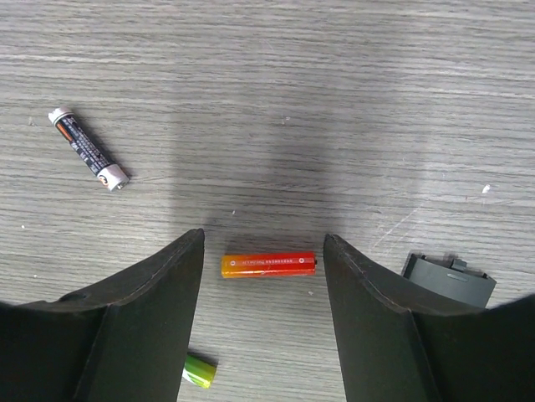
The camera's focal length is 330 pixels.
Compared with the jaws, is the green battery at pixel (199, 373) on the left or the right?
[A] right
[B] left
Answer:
B
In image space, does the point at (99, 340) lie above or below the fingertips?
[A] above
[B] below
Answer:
B
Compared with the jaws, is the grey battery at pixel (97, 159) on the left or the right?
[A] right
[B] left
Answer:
B
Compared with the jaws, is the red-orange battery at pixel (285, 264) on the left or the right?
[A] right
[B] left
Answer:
A
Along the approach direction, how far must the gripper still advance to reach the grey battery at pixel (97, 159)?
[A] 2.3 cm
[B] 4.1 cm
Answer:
A
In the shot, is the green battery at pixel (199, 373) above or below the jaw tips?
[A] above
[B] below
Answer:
B
